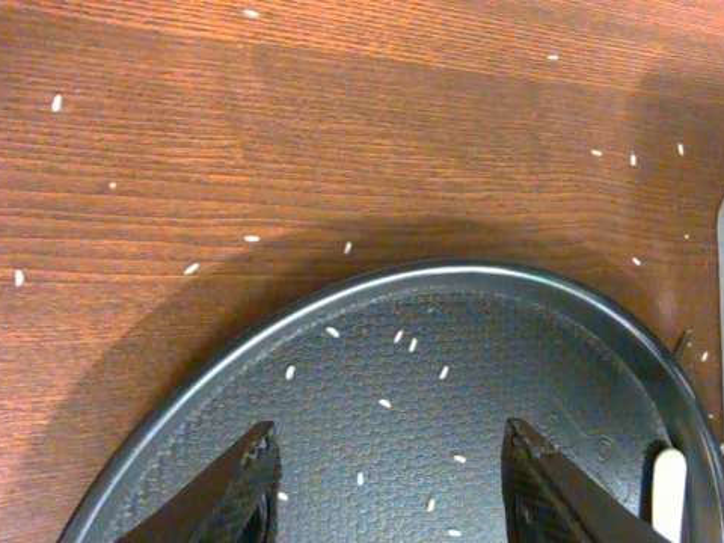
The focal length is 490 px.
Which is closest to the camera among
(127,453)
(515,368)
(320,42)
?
(127,453)

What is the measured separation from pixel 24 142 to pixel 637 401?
32.8 cm

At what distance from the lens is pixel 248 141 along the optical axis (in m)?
0.22

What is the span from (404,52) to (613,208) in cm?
15.0

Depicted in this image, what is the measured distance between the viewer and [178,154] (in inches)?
8.36

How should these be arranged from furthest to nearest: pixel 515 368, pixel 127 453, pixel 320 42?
pixel 515 368, pixel 320 42, pixel 127 453

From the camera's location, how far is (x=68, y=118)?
0.660ft

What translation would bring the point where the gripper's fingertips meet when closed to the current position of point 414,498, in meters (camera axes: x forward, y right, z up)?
(0.141, 0.020, -0.077)

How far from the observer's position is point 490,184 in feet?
0.84

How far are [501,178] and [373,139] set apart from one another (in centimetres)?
7.3

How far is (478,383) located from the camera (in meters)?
0.25

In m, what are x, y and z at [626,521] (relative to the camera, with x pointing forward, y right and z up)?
(0.057, 0.032, -0.030)

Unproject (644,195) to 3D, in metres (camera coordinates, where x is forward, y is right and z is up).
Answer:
(0.285, 0.172, 0.046)

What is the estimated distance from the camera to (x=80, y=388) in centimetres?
20.2

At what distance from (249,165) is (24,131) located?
0.08m

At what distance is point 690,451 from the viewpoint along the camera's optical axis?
28.0cm

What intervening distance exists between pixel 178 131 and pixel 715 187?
0.32m

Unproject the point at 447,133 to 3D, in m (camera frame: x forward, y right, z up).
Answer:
(0.248, 0.044, 0.071)

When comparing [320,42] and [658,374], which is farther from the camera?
[658,374]

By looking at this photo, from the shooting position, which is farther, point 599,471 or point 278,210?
point 599,471

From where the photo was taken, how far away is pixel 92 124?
204 millimetres

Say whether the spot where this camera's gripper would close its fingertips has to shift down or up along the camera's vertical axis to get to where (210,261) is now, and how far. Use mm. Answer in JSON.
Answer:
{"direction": "up", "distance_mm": 38}

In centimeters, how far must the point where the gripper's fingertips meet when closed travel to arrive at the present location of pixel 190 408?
13.5

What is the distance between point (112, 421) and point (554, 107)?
266mm

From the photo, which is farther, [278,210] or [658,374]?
[658,374]

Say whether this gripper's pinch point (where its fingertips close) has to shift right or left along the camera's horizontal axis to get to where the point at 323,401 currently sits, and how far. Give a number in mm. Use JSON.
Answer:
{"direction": "left", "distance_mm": 23}

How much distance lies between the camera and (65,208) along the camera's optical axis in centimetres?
20.1
